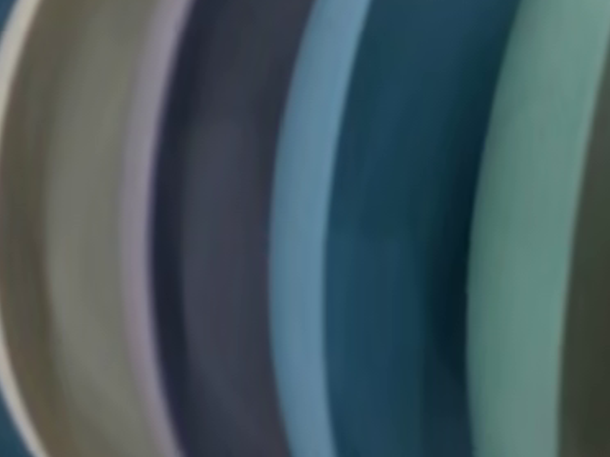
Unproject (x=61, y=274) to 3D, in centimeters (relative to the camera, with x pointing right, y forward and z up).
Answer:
(-5.3, 22.8, -1.0)

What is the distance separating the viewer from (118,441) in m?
0.235

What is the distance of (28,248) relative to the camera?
222 mm

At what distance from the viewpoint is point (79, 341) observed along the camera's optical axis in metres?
0.230

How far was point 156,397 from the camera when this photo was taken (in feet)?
0.621

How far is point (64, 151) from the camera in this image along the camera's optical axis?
0.229 m

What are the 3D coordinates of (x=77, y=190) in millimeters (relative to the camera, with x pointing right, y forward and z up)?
(-50, 232, 8)

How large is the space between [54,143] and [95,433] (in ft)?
0.214

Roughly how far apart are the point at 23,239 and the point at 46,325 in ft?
0.064

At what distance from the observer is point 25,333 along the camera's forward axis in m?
0.220

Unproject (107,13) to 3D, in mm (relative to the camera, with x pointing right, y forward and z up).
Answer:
(-45, 236, 49)

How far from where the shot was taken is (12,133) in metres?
0.219

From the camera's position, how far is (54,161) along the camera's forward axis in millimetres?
227

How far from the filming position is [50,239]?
0.741 feet
